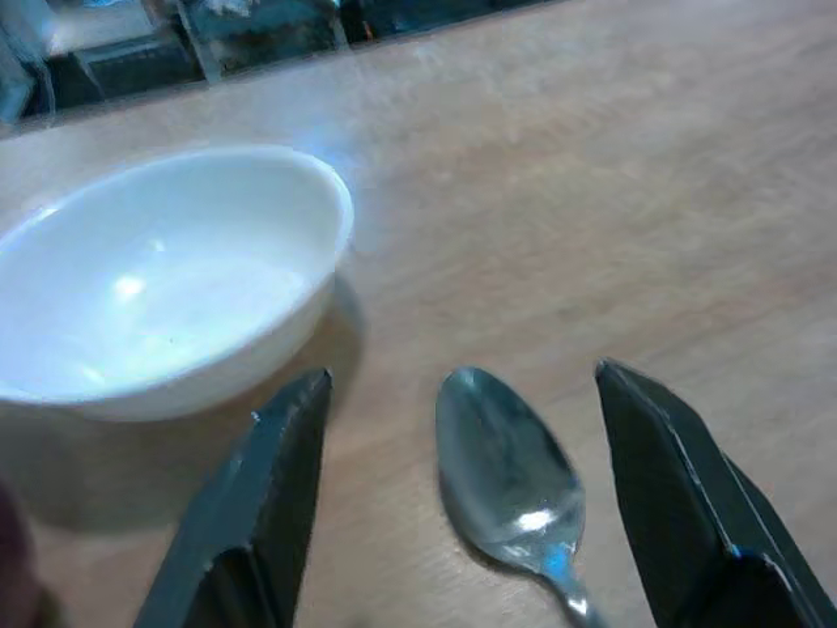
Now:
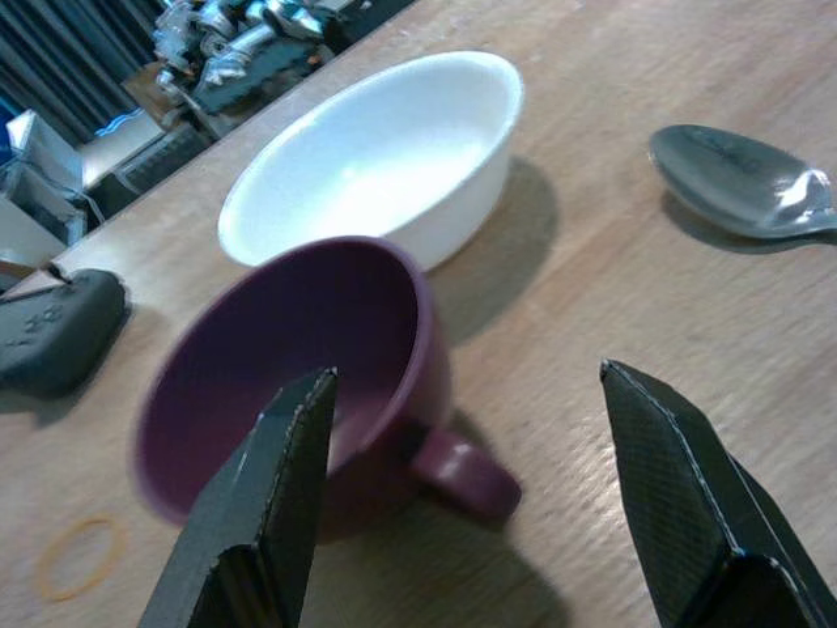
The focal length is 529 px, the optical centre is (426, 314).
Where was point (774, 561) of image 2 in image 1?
on the gripper
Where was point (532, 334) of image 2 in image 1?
hidden
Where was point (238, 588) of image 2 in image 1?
on the gripper
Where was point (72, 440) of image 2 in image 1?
out of view
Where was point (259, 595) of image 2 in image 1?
on the gripper
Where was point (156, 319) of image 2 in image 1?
out of view
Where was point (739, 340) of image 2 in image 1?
out of view
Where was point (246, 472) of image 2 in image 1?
on the gripper
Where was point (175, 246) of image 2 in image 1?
out of view
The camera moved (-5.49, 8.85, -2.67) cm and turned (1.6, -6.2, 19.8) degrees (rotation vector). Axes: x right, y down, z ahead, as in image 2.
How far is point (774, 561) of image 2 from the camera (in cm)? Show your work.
Same point in image 1: it moves with the camera, so can't triangulate
Depth by eye ≈ 6.2 cm
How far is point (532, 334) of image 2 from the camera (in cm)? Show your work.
Same point in image 1: hidden, so can't triangulate
Depth by eye ≈ 20.4 cm
